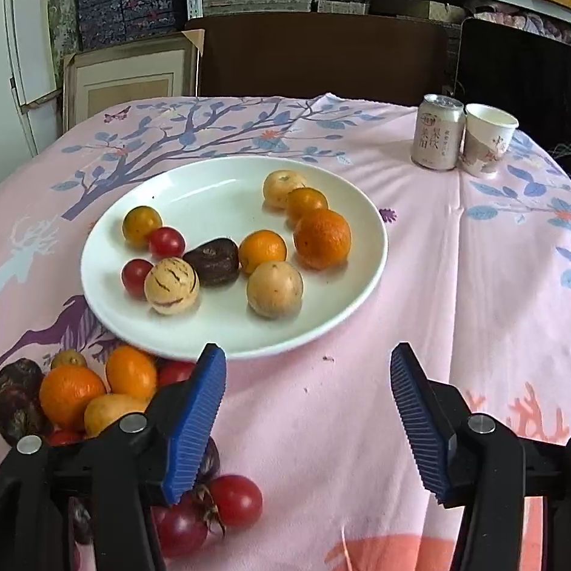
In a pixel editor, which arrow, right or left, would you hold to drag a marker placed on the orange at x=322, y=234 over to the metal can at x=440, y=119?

right

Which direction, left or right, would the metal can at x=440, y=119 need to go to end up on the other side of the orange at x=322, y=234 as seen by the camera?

left

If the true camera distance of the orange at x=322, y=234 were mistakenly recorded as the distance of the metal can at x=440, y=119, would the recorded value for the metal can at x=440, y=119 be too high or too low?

too low

